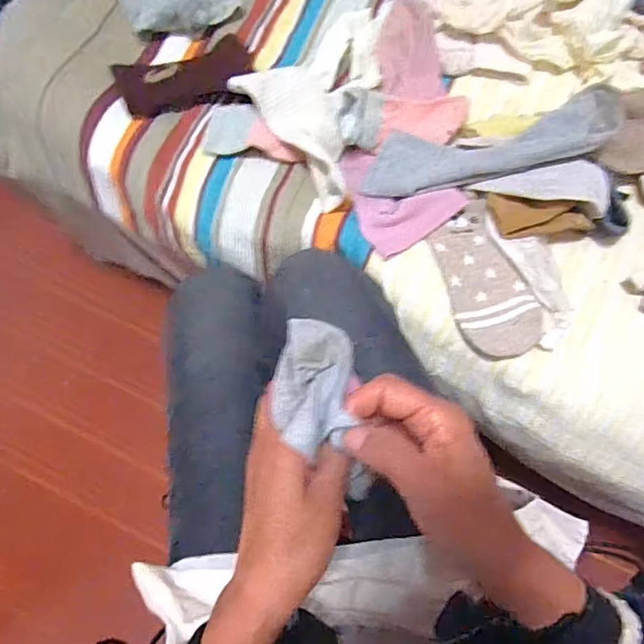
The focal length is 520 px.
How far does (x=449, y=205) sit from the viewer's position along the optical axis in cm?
47.3

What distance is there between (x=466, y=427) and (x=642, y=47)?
0.451m

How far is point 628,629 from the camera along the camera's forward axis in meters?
0.261

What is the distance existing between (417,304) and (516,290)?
90 millimetres

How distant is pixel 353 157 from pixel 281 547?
1.217 feet

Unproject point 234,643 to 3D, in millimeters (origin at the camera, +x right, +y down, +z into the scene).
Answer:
(-46, 168, 261)

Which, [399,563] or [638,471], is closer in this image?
[399,563]

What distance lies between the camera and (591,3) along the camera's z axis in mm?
487

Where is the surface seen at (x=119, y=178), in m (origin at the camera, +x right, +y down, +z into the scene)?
(-0.197, -0.138, 0.507)

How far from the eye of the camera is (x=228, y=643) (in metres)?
0.261

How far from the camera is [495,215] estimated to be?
476 mm

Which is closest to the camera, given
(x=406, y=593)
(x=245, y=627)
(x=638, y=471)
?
(x=245, y=627)

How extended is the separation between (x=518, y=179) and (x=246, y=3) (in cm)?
33.8

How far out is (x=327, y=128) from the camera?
1.617 feet

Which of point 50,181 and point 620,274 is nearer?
point 620,274

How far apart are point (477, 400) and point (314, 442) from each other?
0.839 feet

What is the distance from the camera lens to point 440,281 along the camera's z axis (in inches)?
18.67

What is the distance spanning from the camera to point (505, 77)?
1.712 feet

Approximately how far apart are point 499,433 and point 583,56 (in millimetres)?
366

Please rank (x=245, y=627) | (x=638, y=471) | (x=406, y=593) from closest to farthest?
(x=245, y=627) → (x=406, y=593) → (x=638, y=471)

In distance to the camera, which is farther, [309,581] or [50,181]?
[50,181]

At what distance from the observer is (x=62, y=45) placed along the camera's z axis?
0.510 metres

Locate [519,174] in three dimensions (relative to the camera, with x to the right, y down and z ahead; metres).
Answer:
(0.173, -0.128, 0.463)
